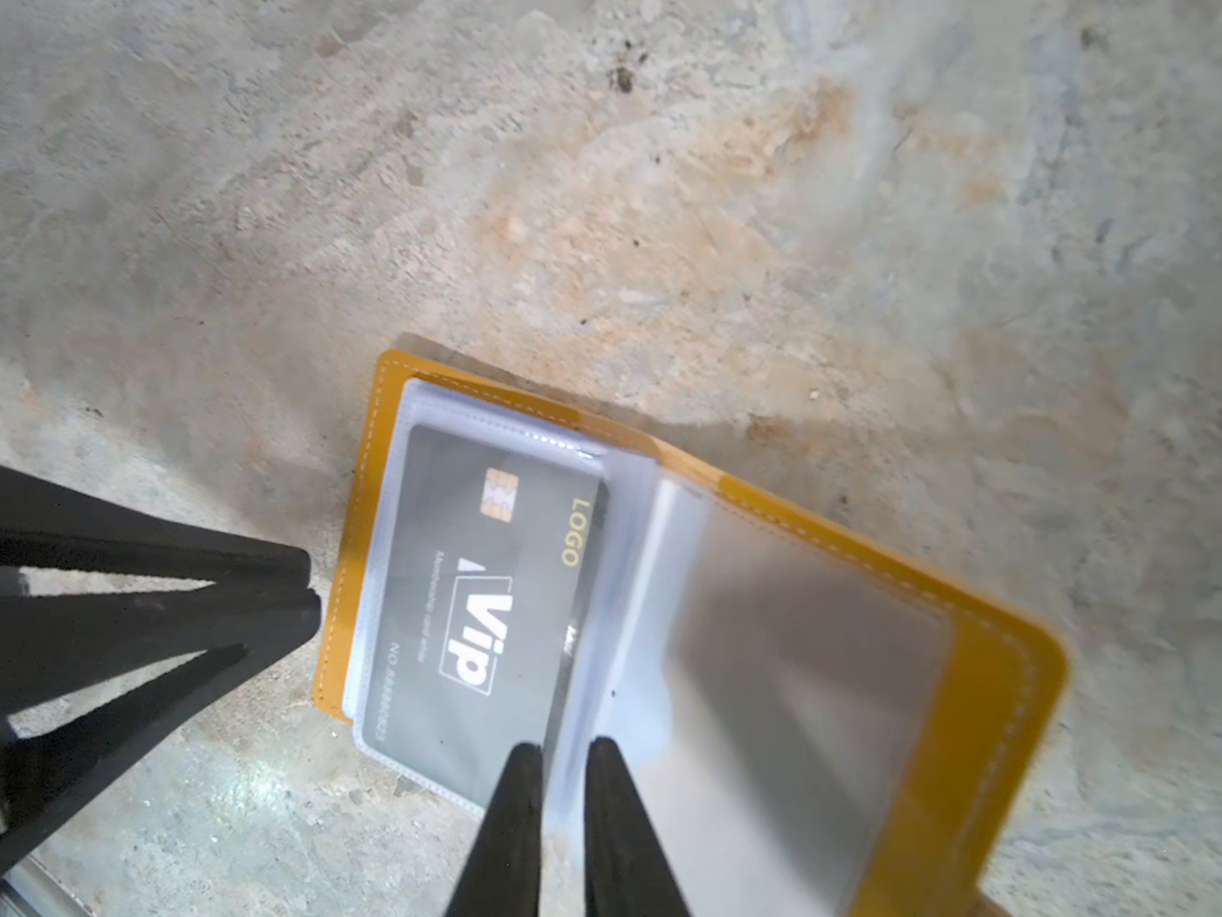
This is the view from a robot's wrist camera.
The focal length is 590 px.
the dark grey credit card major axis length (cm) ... 8
